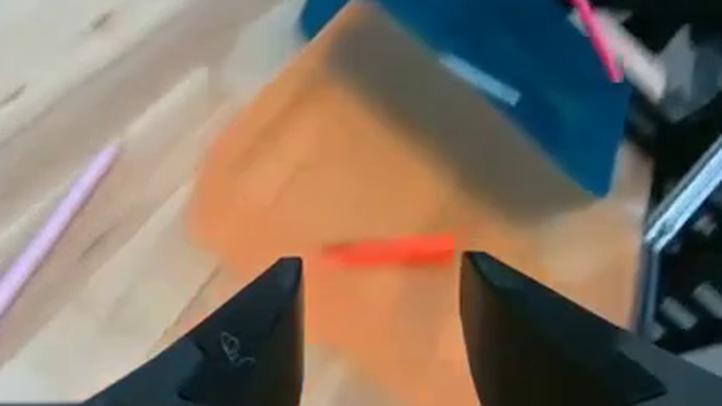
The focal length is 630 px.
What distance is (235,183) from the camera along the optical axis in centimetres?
35.9

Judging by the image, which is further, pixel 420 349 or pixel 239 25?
pixel 239 25

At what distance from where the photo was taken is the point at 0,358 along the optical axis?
0.833ft

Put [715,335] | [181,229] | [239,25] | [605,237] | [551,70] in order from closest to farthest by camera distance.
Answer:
[181,229], [239,25], [605,237], [551,70], [715,335]

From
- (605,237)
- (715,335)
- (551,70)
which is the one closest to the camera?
(605,237)

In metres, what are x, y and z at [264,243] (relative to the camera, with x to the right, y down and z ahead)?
(-0.055, 0.023, 0.351)

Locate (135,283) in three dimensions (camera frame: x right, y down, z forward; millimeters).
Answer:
(-110, 39, 300)

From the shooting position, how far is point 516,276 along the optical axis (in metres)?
0.097

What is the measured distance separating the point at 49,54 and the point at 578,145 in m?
0.419

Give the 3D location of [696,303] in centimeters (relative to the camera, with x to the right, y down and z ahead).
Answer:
(36.8, 10.9, 71.3)

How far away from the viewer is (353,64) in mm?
432

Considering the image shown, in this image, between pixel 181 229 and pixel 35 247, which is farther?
pixel 181 229

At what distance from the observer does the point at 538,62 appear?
0.602 meters

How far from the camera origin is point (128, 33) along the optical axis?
365mm

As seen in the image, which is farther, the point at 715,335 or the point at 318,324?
the point at 715,335

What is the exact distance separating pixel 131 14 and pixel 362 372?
25.5cm

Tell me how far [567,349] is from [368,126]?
1.235 feet

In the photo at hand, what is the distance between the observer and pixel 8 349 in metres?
0.257

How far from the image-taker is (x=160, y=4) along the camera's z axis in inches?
15.30

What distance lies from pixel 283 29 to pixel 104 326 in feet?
0.818

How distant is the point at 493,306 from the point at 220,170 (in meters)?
0.287

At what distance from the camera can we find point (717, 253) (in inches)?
26.28

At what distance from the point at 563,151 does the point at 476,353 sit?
0.489 metres
